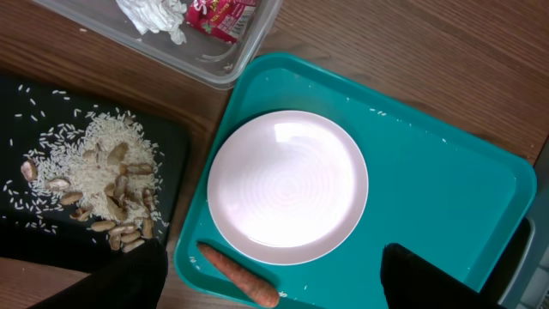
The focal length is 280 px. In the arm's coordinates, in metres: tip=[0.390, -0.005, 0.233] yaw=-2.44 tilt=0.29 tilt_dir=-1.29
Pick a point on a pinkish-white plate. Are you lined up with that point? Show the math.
Pinkish-white plate: at (288, 177)
Spot straight below the gripper: (250, 147)
Offset right in the image: about 0.046 m
Offset up in the image: about -0.039 m
Image right, in the arm's axes = (cos(yaw), sin(yaw)) = (cos(-2.44), sin(-2.44)) = (-0.764, -0.645)
Image up, in the arm's axes = (-sin(yaw), cos(yaw)) = (0.645, -0.764)
Move = offset right * image right + offset up * image up = 0.046 * (-0.764, -0.645) + (-0.039) * (0.645, -0.764) = (-0.060, 0.000) m
New position = tip + move = (0.390, -0.005) + (-0.060, 0.000) = (0.330, -0.005) m
Length of the move = sqrt((-0.060)^2 + 0.000^2) = 0.060 m
Lined up (within 0.02 m)? 0.060 >= 0.02, so no
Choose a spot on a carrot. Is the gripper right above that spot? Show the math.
Carrot: at (256, 287)
Spot straight below the gripper: (250, 147)
Offset right in the image: about 0.005 m
Offset up in the image: about -0.175 m
Image right, in the arm's axes = (cos(yaw), sin(yaw)) = (cos(-2.44), sin(-2.44)) = (-0.764, -0.645)
Image up, in the arm's axes = (-sin(yaw), cos(yaw)) = (0.645, -0.764)
Move = offset right * image right + offset up * image up = 0.005 * (-0.764, -0.645) + (-0.175) * (0.645, -0.764) = (-0.117, 0.130) m
New position = tip + move = (0.390, -0.005) + (-0.117, 0.130) = (0.273, 0.125) m
Length of the move = sqrt((-0.117)^2 + 0.130^2) = 0.175 m
Lined up (within 0.02 m)? 0.175 >= 0.02, so no
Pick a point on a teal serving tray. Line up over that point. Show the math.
Teal serving tray: at (452, 185)
Spot straight below the gripper: (250, 147)
Offset right in the image: about 0.265 m
Offset up in the image: about -0.055 m
Image right, in the arm's axes = (cos(yaw), sin(yaw)) = (cos(-2.44), sin(-2.44)) = (-0.764, -0.645)
Image up, in the arm's axes = (-sin(yaw), cos(yaw)) = (0.645, -0.764)
Move = offset right * image right + offset up * image up = 0.265 * (-0.764, -0.645) + (-0.055) * (0.645, -0.764) = (-0.238, -0.129) m
New position = tip + move = (0.390, -0.005) + (-0.238, -0.129) = (0.152, -0.134) m
Length of the move = sqrt((-0.238)^2 + (-0.129)^2) = 0.271 m
Already lined up (within 0.02 m)? 0.271 >= 0.02, so no
